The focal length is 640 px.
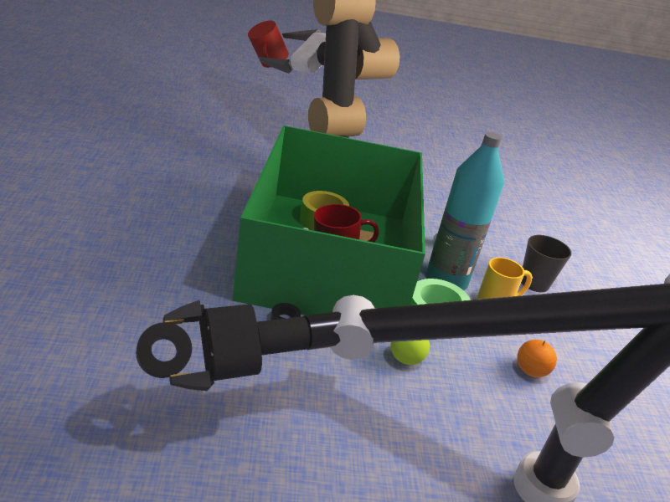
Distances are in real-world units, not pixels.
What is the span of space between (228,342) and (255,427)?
157 mm

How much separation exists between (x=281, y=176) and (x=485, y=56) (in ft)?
5.58

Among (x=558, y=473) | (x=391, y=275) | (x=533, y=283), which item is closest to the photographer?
(x=558, y=473)

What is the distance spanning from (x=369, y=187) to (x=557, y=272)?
1.413 feet

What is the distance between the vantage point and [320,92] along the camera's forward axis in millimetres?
2049

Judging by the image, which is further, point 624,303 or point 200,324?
point 200,324

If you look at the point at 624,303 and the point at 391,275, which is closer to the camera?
the point at 624,303

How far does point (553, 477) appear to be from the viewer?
0.83m

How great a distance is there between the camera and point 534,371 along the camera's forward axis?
1.04 metres

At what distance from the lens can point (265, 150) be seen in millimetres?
1628

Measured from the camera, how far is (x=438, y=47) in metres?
2.76

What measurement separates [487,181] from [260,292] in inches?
17.23

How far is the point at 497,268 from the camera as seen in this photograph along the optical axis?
1207mm

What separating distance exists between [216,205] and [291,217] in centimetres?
16.2

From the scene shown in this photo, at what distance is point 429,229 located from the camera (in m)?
1.43

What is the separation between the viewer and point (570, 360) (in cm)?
112.5

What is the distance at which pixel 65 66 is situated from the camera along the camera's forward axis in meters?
1.87

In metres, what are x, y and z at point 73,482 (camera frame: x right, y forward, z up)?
(-0.317, 0.772, -0.281)

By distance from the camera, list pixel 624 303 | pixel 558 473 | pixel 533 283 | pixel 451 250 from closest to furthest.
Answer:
pixel 624 303 → pixel 558 473 → pixel 451 250 → pixel 533 283

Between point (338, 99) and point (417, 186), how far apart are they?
10.82 inches

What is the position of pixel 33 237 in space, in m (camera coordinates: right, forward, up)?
(-0.550, 1.164, 0.025)

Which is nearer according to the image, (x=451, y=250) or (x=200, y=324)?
(x=200, y=324)

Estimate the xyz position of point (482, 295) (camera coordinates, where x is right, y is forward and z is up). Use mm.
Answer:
(276, 1190, -84)
